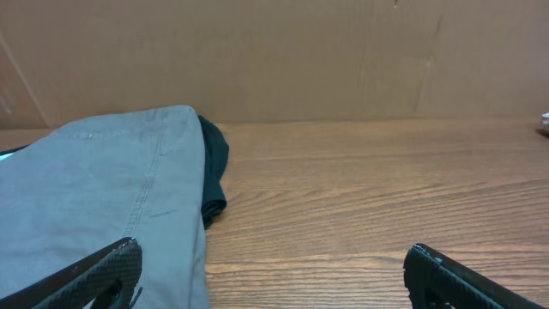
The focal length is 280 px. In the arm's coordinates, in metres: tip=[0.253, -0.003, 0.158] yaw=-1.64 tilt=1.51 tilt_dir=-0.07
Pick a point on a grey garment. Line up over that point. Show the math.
Grey garment: pixel (101, 184)
Going straight down, the gripper lands: below the picture
Offset right in the picture: about -0.225 m
Offset up in the picture: about 0.226 m
Picture right, in the arm's axes = (cos(yaw), sin(yaw)) = (cos(-1.64), sin(-1.64)) = (-0.069, -0.998)
Picture up, in the arm's axes = (-sin(yaw), cos(yaw)) = (0.998, -0.069)
Move = offset right * picture right + offset up * picture up = -0.225 * (-0.069, -0.998) + 0.226 * (0.998, -0.069) = (0.241, 0.209) m
Goal = tip + move = (0.253, -0.003) + (0.241, 0.209) = (0.494, 0.206) m
Distance to move = sqrt(0.241^2 + 0.209^2) = 0.319 m
Lined up to begin with (within 0.02 m)? 0.319 >= 0.02, so no
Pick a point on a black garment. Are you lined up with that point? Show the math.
Black garment: pixel (216, 147)
Going straight down, the gripper lands: below the picture
Offset right in the picture: about -0.098 m
Offset up in the picture: about 0.344 m
Picture right, in the arm's axes = (cos(yaw), sin(yaw)) = (cos(-1.64), sin(-1.64)) = (-0.069, -0.998)
Picture up, in the arm's axes = (-sin(yaw), cos(yaw)) = (0.998, -0.069)
Move = offset right * picture right + offset up * picture up = -0.098 * (-0.069, -0.998) + 0.344 * (0.998, -0.069) = (0.350, 0.074) m
Goal = tip + move = (0.253, -0.003) + (0.350, 0.074) = (0.603, 0.071) m
Distance to move = sqrt(0.350^2 + 0.074^2) = 0.358 m
Lined up (within 0.02 m)? 0.358 >= 0.02, so no
